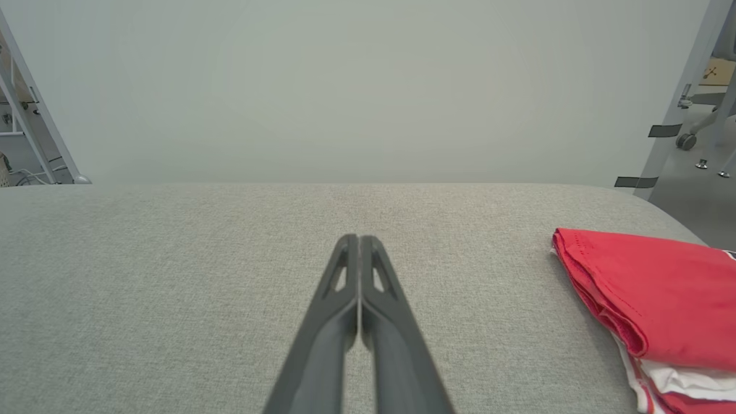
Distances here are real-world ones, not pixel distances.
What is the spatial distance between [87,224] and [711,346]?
1.889 feet

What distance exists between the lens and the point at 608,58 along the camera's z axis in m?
0.542

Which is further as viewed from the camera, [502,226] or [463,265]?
[502,226]

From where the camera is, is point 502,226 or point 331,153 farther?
point 331,153

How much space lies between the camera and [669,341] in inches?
8.62

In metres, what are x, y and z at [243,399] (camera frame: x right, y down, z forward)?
(-0.080, 0.124, 0.221)

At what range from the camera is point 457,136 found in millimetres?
632

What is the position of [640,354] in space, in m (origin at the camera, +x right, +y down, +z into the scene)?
(0.161, 0.088, 0.214)

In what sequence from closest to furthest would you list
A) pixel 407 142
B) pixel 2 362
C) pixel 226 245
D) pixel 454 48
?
pixel 2 362, pixel 226 245, pixel 454 48, pixel 407 142

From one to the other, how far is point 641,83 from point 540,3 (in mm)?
202

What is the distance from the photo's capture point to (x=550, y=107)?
0.590 meters

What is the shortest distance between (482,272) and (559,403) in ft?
0.390

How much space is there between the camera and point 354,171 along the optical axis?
0.692 meters

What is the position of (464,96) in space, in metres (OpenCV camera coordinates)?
(0.157, -0.181, 0.596)

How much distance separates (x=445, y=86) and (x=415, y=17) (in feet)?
0.377

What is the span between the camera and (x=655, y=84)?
55.3 cm

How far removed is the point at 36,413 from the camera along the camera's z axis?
0.686 ft

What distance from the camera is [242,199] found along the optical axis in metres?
0.446

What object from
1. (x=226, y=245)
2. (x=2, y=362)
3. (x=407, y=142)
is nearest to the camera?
(x=2, y=362)

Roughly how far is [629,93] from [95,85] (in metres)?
0.960

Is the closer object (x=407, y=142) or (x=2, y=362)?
(x=2, y=362)

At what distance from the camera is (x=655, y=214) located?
0.433 m

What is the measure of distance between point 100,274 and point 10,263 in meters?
0.119
